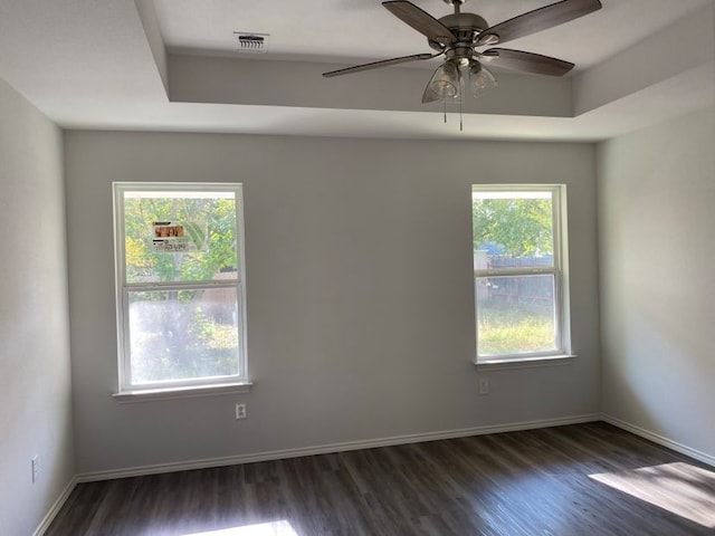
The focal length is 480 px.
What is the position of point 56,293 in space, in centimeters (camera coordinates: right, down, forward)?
(-187, 16, 297)

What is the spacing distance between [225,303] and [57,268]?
1.08 m

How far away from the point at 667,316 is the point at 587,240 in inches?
35.6

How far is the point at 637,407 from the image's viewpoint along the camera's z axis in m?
3.81

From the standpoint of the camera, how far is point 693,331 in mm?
3320

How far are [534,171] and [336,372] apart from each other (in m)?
2.32

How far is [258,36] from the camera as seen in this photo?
8.21 ft

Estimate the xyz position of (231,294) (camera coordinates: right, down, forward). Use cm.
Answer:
(-93, 19, 354)

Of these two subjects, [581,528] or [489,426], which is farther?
[489,426]

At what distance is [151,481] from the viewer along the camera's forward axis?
3.19 meters

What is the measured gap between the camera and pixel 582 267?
412cm

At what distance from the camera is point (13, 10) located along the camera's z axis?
1.65 metres

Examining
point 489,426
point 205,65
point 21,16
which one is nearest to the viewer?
point 21,16

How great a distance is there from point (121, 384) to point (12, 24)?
2.36m

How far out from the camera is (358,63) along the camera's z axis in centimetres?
288

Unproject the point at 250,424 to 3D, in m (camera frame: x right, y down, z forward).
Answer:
(-0.78, 1.14, 3.47)

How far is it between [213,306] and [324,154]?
1.39 meters

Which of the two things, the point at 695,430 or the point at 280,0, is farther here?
the point at 695,430

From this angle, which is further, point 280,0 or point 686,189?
point 686,189

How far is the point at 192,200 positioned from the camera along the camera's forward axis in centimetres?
348

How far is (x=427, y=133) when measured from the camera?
11.7 feet

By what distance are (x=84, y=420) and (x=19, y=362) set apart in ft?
3.25

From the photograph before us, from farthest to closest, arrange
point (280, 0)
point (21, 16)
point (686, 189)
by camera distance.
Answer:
point (686, 189), point (280, 0), point (21, 16)
